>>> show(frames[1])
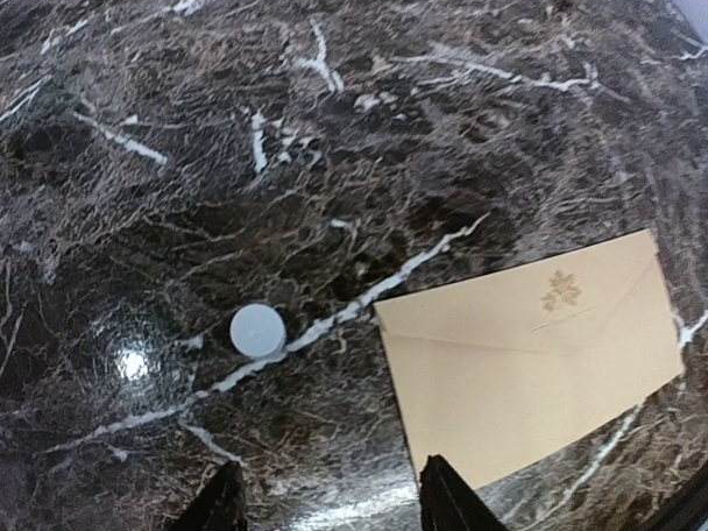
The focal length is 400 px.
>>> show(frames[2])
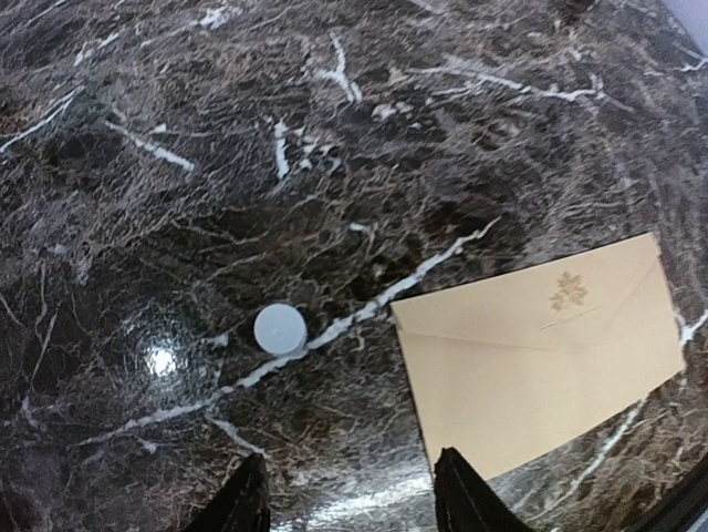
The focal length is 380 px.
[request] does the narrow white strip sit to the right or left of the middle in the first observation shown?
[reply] Left
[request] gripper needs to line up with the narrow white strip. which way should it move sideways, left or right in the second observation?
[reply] Left
